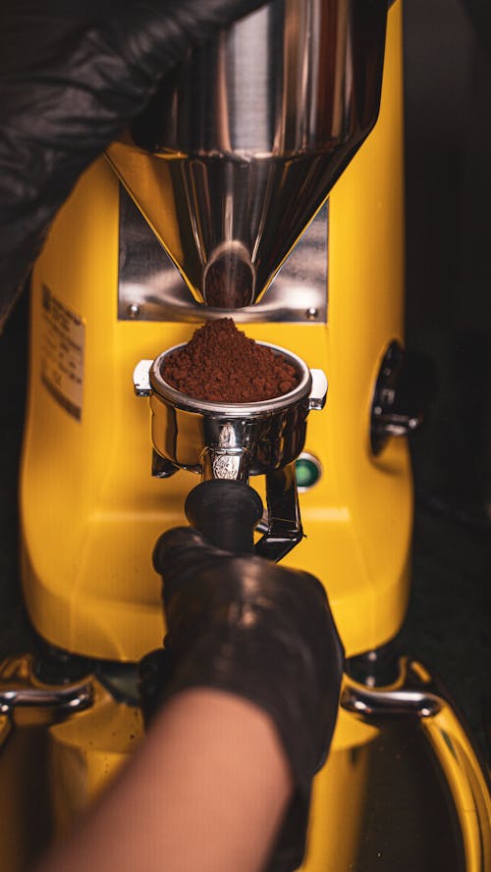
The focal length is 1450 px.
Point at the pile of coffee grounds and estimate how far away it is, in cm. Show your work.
Pixel: (228, 367)
Endpoints: (166, 358), (299, 377)
Size in pixels = sqrt((299 - 166)^2 + (377 - 358)^2) = 134 px
True size ≈ 5.8 cm
Distance from the camera = focal length * true size / size in pixels = 1450 * 5.8 / 134 = 62.8 cm
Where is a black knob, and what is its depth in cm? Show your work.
Pixel: (400, 395)
Endpoints: (378, 453), (413, 352)
Size in pixels = sqrt((413 - 378)^2 + (453 - 352)^2) = 107 px
True size ≈ 5.7 cm
Distance from the camera = focal length * true size / size in pixels = 1450 * 5.7 / 107 = 77.2 cm
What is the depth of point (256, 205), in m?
0.572
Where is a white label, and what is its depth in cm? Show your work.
Pixel: (62, 353)
Endpoints: (48, 287), (77, 420)
Size in pixels = sqrt((77 - 48)^2 + (420 - 287)^2) = 136 px
True size ≈ 7.0 cm
Distance from the camera = focal length * true size / size in pixels = 1450 * 7.0 / 136 = 74.6 cm
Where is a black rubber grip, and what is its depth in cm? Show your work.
Pixel: (225, 513)
Endpoints: (192, 488), (253, 540)
Size in pixels = sqrt((253 - 192)^2 + (540 - 488)^2) = 80 px
True size ≈ 3.2 cm
Distance from the camera = focal length * true size / size in pixels = 1450 * 3.2 / 80 = 58.0 cm
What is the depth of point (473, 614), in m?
0.990
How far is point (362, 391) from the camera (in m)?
0.755
